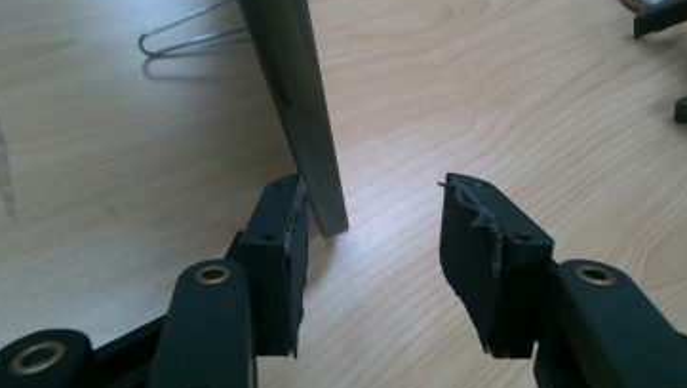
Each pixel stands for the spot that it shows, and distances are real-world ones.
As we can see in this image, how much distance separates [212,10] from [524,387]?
271 mm

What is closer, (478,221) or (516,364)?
(478,221)

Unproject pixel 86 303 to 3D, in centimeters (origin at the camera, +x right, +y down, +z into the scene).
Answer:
(-10.2, 4.3, 15.9)

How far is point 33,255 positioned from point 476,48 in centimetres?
29.4

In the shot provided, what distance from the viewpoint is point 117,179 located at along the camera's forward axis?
188 millimetres

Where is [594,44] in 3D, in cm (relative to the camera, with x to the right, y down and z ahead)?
(20.7, -12.3, 34.5)

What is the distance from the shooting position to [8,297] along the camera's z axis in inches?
6.06

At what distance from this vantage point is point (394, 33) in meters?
0.290

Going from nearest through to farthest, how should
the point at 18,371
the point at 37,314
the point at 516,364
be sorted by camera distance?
the point at 18,371, the point at 37,314, the point at 516,364

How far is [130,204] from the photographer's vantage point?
0.184m

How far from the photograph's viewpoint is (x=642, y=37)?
0.368 m

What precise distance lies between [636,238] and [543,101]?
10.7 cm

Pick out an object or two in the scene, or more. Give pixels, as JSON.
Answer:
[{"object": "wire stand", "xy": [204, 38]}, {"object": "panda sign", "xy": [299, 96]}]

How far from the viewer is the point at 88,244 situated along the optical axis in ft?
0.561

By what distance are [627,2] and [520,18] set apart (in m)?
0.132

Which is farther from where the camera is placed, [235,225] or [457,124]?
[457,124]

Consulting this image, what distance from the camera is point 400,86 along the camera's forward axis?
0.264 m

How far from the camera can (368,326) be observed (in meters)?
0.181
